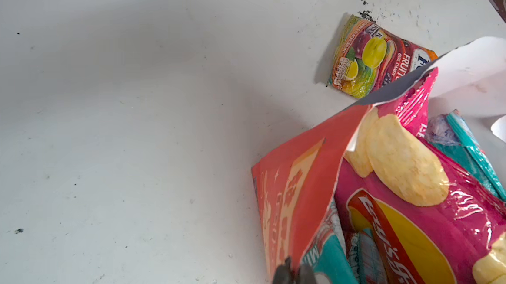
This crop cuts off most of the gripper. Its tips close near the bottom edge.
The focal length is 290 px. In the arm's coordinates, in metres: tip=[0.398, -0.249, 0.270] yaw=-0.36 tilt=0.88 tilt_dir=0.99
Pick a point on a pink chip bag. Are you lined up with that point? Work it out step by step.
Pink chip bag: at (440, 240)
Spot straight below the gripper: (229, 252)
Offset right in the image ≈ 0.111 m
Offset up in the image ≈ 0.010 m
Image right, in the arm's axes = (cos(yaw), sin(yaw)) = (cos(-0.36), sin(-0.36)) = (0.936, -0.352)
Image up, in the arm's axes = (-sin(yaw), cos(yaw)) = (0.352, 0.936)
Move = offset right × image right + offset up × image up = 0.111 × (0.936, -0.352) + 0.010 × (0.352, 0.936) = (0.107, -0.030) m
Goal = tip + move = (0.398, -0.249) + (0.107, -0.030) = (0.505, -0.279) m
Length of the move = √(0.107² + (-0.030)²) = 0.111 m
Lined up (within 0.02 m)? 0.111 ≥ 0.02, so no
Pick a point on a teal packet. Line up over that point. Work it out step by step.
Teal packet: at (476, 155)
Spot straight below the gripper: (229, 252)
Offset right in the image ≈ 0.148 m
Offset up in the image ≈ 0.060 m
Image right, in the arm's axes = (cos(yaw), sin(yaw)) = (cos(-0.36), sin(-0.36)) = (0.936, -0.352)
Image up, in the arm's axes = (-sin(yaw), cos(yaw)) = (0.352, 0.936)
Move = offset right × image right + offset up × image up = 0.148 × (0.936, -0.352) + 0.060 × (0.352, 0.936) = (0.160, 0.004) m
Goal = tip + move = (0.398, -0.249) + (0.160, 0.004) = (0.558, -0.245) m
Length of the move = √(0.160² + 0.004²) = 0.160 m
Lined up before the move (within 0.02 m)? 0.160 ≥ 0.02, so no
